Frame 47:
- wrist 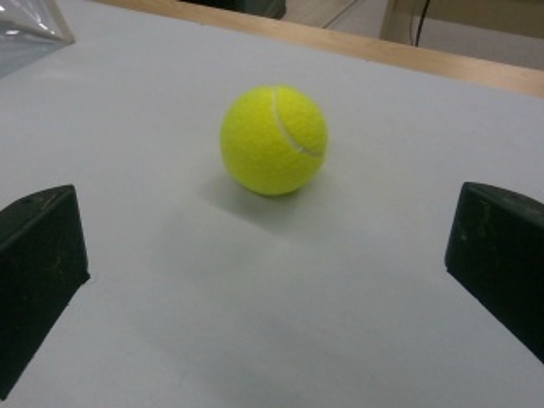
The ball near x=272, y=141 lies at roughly 7.9 inches from the camera.
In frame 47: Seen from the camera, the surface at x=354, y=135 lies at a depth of 11.3 inches.
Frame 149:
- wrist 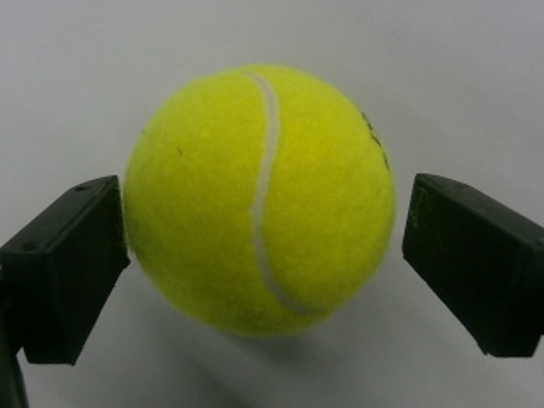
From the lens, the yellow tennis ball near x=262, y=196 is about 3.2 inches away.
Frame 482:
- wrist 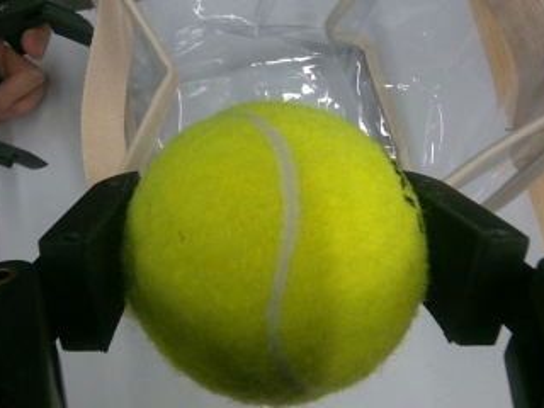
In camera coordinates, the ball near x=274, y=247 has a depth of 2.6 inches.
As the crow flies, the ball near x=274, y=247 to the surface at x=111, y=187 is 2.0 inches.
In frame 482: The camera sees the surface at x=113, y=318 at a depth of 3.1 inches.
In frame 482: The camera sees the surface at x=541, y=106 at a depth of 8.5 inches.
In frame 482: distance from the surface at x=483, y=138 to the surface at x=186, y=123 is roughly 11.4 inches
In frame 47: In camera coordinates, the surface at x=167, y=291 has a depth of 7.4 inches.
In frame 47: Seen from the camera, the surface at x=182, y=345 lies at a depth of 6.6 inches.
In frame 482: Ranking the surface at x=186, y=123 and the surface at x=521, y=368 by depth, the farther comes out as the surface at x=186, y=123.
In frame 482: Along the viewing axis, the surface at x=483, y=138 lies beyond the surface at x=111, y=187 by 11.1 inches.
